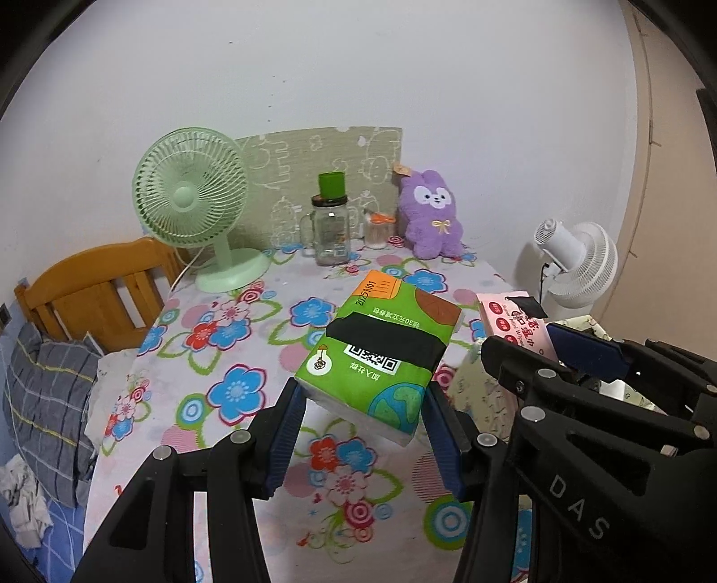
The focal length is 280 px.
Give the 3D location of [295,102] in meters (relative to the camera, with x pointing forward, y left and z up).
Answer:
(0.460, 0.143, 0.458)

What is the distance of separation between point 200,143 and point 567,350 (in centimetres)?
48.6

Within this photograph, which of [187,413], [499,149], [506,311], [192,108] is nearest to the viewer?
[506,311]

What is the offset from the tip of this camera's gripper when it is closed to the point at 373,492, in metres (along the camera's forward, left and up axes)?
(0.088, -0.012, -0.132)

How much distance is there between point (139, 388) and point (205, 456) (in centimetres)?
36.7

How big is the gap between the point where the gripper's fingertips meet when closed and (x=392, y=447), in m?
0.166

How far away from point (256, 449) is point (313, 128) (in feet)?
2.070

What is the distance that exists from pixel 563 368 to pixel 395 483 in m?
0.209

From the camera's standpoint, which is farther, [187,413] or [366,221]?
[366,221]

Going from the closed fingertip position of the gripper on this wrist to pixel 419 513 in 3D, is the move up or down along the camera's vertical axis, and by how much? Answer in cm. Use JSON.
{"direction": "down", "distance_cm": 14.7}

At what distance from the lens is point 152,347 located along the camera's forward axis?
36.8 cm

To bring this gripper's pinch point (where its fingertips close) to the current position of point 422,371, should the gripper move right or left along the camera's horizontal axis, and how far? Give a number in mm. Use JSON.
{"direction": "right", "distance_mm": 25}

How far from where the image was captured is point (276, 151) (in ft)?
1.709

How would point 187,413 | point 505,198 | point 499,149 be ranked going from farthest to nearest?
point 505,198
point 499,149
point 187,413

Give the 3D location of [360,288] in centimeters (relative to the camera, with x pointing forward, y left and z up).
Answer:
(13.7, 0.0, 1.2)

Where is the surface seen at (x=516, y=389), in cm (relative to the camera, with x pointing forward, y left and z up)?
(8.8, -5.8, -2.8)

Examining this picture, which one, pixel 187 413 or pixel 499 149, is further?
pixel 499 149

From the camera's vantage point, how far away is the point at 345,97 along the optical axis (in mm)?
471

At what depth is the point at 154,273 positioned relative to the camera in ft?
1.974

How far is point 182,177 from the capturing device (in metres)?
0.318

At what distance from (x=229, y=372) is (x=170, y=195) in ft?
0.951

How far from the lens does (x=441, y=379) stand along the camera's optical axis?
1.067ft

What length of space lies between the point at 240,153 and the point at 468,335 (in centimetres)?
45.2

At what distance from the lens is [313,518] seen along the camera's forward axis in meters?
0.197

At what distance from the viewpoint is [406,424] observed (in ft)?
0.313

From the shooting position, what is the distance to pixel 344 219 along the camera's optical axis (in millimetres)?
518

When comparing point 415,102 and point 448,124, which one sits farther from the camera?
point 448,124
